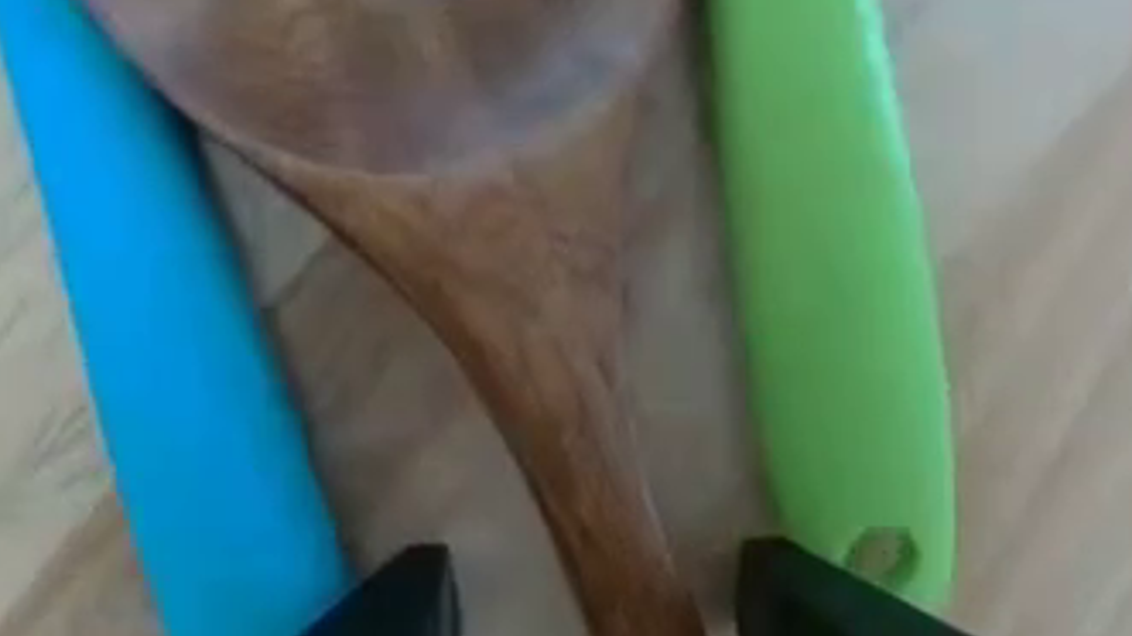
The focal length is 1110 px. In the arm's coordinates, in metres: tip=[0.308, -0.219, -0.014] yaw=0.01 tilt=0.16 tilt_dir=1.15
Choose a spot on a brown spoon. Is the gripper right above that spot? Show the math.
Brown spoon: at (507, 275)
Going straight down, the gripper lands at: (583, 580)
Offset right in the picture ≈ -0.009 m
Offset up in the picture ≈ 0.032 m
Picture right, in the arm's axes = (cos(yaw), sin(yaw)) = (cos(0.01), sin(0.01)) = (1.000, 0.010)
Picture up, in the arm's axes = (-sin(yaw), cos(yaw)) = (-0.010, 1.000)
Move = offset right × picture right + offset up × picture up = -0.009 × (1.000, 0.010) + 0.032 × (-0.010, 1.000) = (-0.009, 0.032) m
Goal = tip + move = (0.308, -0.219) + (-0.009, 0.032) = (0.299, -0.187) m
Distance to move = √((-0.009)² + 0.032²) = 0.033 m
Lined up (within 0.02 m)? 0.033 ≥ 0.02, so no
